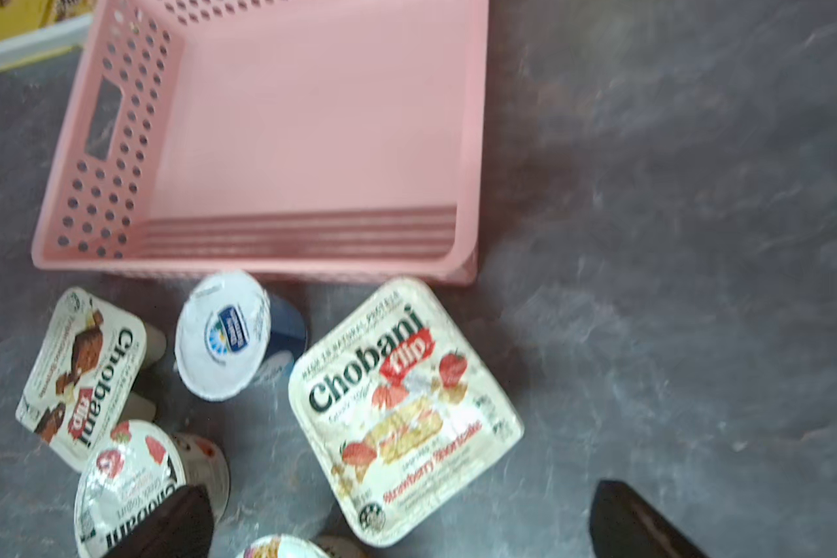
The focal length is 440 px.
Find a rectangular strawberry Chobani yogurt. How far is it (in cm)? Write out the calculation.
Position in the image: (409, 419)
Opposite edges: (334, 329), (452, 494)
Apparent size = √((452 - 334)² + (494 - 329)²) = 203 px
Physical size ≈ 10.9 cm
Distance = focal length × physical size / apparent size = 440 × 10.9 / 203 = 23.6 cm
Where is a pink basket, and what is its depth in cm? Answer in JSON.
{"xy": [269, 141], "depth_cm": 38.0}
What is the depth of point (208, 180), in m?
0.395
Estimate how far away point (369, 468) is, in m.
0.252
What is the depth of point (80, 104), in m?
0.360
